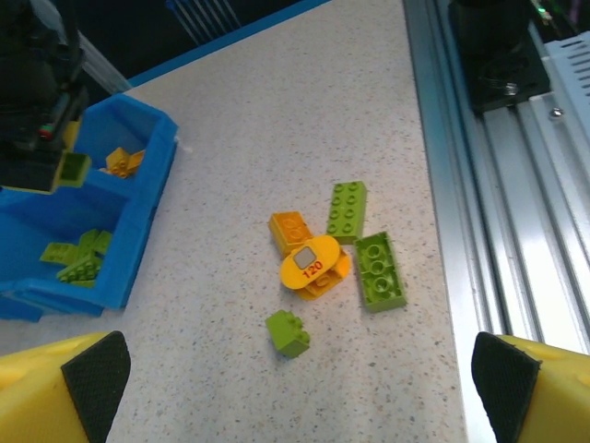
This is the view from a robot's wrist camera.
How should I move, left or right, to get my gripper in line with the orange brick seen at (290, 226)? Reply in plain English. Aligning the TCP with the orange brick seen at (290, 226) requires a shift to the left.
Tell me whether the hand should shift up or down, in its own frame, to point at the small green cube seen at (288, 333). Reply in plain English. To aim directly at the small green cube seen at (288, 333), the end effector must shift, in its own frame, down.
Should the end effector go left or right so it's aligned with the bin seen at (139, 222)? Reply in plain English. The side of the gripper that the bin seen at (139, 222) is on is the left.
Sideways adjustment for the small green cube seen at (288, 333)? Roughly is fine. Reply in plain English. Compared with the fingertips, the small green cube seen at (288, 333) sits off to the side by 1 centimeter left.
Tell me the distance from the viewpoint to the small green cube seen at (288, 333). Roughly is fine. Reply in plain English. Relative to the camera, the small green cube seen at (288, 333) sits at a depth of 30 centimeters.
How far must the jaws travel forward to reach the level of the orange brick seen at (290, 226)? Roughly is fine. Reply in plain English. The axial distance from the jaws to the orange brick seen at (290, 226) is 26 centimeters.
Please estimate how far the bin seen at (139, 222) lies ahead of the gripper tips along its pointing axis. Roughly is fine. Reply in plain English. Measured along the approach axis, the fingertips are short of the bin seen at (139, 222) by 36 centimeters.
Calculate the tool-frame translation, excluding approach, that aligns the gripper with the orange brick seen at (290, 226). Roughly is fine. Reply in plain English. Aligning the claw with the orange brick seen at (290, 226) in the tool frame takes 1 centimeter left and 10 centimeters down.
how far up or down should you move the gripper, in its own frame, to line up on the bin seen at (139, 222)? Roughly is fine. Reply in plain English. The gripper's vertical error to the bin seen at (139, 222), expressed in its own frame, is 15 centimeters down.
